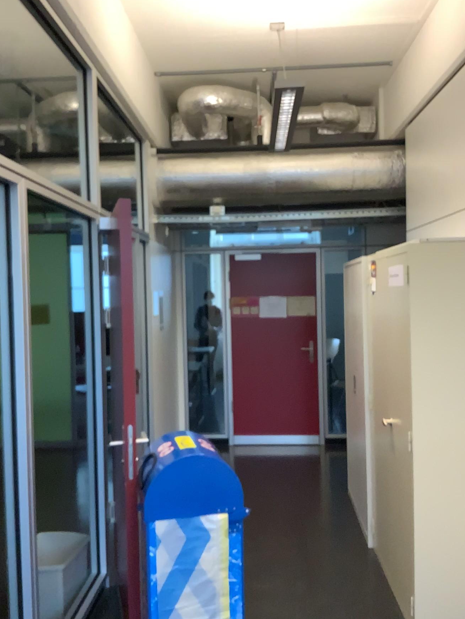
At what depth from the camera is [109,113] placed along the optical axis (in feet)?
13.6

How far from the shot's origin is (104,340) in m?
3.31

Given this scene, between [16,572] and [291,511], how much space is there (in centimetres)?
245

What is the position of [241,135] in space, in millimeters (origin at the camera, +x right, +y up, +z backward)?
(72, 1510, -4953)

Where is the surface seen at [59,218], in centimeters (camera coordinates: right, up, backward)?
(-95, 50, -314)

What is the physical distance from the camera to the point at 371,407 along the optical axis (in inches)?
147

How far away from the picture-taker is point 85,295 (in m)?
3.25

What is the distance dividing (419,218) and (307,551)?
2.48 metres

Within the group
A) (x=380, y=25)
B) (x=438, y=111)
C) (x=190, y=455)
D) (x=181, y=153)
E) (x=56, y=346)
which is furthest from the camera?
(x=181, y=153)

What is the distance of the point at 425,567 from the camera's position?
2719 mm

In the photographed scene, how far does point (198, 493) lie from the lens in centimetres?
216

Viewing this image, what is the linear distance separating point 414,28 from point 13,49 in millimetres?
2759

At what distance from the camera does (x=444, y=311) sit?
267 cm

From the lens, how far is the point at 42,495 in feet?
10.2

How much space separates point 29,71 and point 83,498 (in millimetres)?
2499

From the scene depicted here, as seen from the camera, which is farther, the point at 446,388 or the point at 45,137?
the point at 45,137

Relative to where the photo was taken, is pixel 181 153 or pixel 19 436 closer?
pixel 19 436

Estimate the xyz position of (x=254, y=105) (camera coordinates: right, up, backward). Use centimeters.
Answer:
(19, 174, -489)

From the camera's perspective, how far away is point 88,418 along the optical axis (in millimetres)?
3241

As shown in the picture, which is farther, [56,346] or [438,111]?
[438,111]

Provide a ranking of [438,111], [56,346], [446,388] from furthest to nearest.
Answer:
[438,111], [56,346], [446,388]

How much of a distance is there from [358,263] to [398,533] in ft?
5.89

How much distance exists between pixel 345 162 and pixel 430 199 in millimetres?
1065
